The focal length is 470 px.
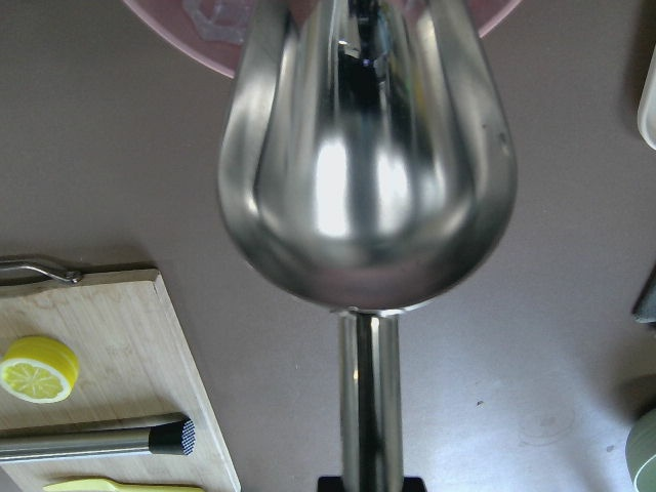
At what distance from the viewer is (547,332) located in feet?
1.403

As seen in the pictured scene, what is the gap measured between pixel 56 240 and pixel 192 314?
0.390 ft

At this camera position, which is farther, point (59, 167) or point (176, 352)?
point (176, 352)

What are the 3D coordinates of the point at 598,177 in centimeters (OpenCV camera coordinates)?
(19.3, -4.8, 34.0)

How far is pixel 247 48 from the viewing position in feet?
0.409

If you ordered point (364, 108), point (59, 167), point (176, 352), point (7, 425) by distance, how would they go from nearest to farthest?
1. point (364, 108)
2. point (59, 167)
3. point (176, 352)
4. point (7, 425)

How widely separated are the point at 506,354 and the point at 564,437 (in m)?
0.163

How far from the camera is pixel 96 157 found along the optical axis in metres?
0.323

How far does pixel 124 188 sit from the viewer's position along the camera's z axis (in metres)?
0.337

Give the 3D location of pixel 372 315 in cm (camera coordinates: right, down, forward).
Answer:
(1.0, 1.7, 11.3)

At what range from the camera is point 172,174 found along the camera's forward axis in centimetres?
33.2

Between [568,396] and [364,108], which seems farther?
[568,396]

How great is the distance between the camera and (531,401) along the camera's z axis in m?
0.485

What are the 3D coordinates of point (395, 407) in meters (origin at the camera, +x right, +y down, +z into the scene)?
(0.015, 0.038, 0.109)

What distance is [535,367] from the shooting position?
1.492 ft

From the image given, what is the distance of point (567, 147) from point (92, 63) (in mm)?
314

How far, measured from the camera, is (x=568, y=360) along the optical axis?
0.450 m

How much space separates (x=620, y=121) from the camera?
0.317 meters

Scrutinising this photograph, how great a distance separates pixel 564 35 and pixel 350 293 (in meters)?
0.258

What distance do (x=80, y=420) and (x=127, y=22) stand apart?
1.220ft

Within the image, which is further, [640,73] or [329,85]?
[640,73]

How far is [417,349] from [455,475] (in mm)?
227

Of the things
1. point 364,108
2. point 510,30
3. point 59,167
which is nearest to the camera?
point 364,108
